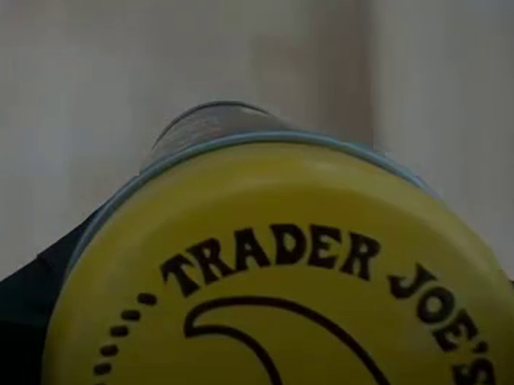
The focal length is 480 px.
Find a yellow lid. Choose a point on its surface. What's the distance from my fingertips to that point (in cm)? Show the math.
Where the fingertips would meet: pixel (236, 217), depth ≈ 10.9 cm
Yellow lid: pixel (281, 278), depth ≈ 5.0 cm
Ahead = object depth - fingertip depth = 5.0 - 10.9 = -5.9 cm
Right of the fingertips ≈ -0.1 cm
Down from the fingertips ≈ -0.3 cm
Straight-line distance = √(ahead² + right² + down²) = √((-5.9)² + (-0.1)² + (-0.3)²) = 5.9 cm
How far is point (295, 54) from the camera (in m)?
0.345
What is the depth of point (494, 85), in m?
0.206
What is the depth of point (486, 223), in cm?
20.2
